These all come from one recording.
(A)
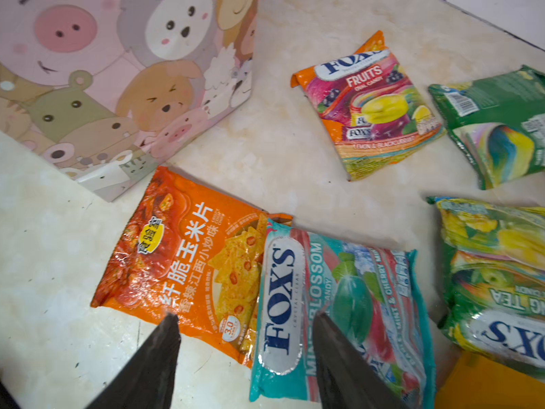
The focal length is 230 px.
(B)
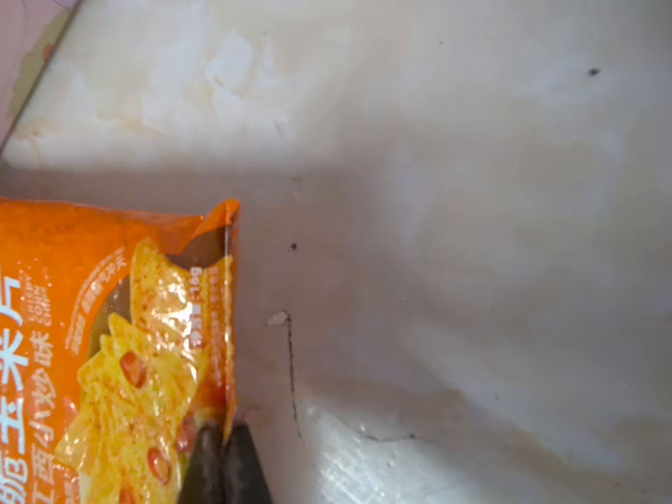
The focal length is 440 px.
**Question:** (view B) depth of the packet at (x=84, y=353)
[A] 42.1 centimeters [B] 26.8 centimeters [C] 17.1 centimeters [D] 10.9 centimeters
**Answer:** D

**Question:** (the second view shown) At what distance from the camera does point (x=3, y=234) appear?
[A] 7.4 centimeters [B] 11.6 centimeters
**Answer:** B

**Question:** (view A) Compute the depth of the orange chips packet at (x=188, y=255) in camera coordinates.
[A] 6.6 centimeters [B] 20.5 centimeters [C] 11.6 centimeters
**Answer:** B

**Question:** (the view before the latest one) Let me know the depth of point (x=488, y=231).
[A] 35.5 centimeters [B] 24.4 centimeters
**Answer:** B

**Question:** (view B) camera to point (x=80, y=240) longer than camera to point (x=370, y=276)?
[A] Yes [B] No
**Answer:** B

